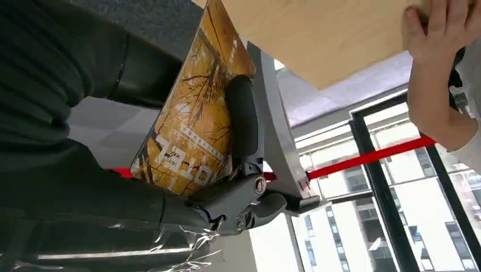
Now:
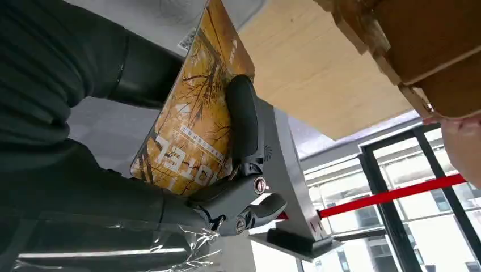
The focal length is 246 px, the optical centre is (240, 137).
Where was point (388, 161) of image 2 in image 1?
[378, 128]
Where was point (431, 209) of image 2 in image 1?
[417, 174]
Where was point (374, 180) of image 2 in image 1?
[364, 146]
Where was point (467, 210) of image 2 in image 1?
[450, 173]
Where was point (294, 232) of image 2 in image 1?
[283, 191]
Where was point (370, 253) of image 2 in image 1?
[358, 216]
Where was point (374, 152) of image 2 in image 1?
[365, 118]
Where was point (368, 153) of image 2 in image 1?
[359, 120]
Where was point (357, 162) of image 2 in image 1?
[348, 129]
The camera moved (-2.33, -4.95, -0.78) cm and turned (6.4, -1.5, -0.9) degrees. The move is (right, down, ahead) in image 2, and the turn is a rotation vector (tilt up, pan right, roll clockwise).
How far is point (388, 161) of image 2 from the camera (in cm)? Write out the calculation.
Same point in image 1: (378, 128)
Lens distortion: small
Without the rotation = (378, 128) rotated by (-6.4, 1.5, 0.9) degrees = (387, 158)
Parallax in y = 158 - 161 = -3 px, too small to triangulate
Depth by eye ~ 319.3 cm
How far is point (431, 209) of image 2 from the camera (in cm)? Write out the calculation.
Same point in image 1: (417, 174)
Lens distortion: small
Without the rotation = (417, 174) rotated by (-6.4, 1.5, 0.9) degrees = (431, 207)
Parallax in y = 207 - 209 = -2 px, too small to triangulate
Depth by eye ~ 281.7 cm
